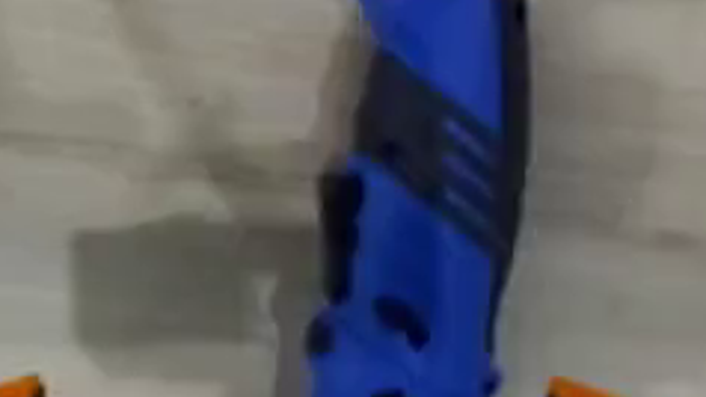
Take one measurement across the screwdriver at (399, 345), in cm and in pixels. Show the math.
Physical size ≈ 5.2 cm
Endpoints: (309, 334), (497, 358)
Apparent size = √((497 - 309)² + (358 - 334)²) = 190 px
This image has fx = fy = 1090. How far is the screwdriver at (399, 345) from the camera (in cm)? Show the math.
Depth = focal length · physical size / apparent size = 1090 · 5.2 / 190 = 29.8 cm
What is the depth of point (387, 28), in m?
0.270
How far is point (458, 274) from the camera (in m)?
0.282
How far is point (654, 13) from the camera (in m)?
0.299
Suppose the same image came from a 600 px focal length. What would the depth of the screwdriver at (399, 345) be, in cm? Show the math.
Depth = focal length · physical size / apparent size = 600 · 5.2 / 190 = 16.4 cm
